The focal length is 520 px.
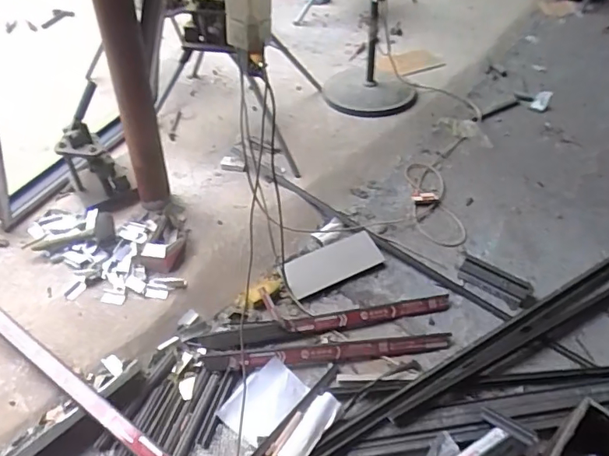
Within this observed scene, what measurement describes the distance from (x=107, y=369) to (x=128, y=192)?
0.669 m

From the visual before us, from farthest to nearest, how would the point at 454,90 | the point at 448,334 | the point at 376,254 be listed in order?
the point at 454,90
the point at 376,254
the point at 448,334

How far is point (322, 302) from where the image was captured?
64.08 inches

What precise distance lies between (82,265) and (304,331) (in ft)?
2.421

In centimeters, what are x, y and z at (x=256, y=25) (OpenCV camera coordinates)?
(-9.8, -41.6, 106.2)

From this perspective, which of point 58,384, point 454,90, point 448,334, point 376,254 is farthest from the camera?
point 454,90

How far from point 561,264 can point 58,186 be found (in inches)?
70.95

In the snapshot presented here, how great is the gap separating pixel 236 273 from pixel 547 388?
0.969m

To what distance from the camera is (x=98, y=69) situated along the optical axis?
2.166 metres

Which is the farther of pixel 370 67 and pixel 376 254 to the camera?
pixel 370 67

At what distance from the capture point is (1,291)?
1.556m

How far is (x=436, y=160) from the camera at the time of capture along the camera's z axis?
2152 millimetres

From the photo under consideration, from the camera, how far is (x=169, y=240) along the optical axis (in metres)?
1.631

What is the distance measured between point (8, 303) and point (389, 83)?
1.857 m

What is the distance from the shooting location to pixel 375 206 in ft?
6.536

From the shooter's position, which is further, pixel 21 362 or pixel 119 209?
pixel 119 209

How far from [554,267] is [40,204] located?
181.2cm

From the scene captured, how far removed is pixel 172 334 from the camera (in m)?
1.496

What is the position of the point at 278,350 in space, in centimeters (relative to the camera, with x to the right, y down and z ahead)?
(-7.5, 35.2, 148.7)

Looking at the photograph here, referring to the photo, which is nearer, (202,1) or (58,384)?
(58,384)

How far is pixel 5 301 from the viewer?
1527 millimetres

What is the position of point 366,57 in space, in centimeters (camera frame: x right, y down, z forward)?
(31.8, -87.5, 266.2)

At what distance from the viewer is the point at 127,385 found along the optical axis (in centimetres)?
140.6
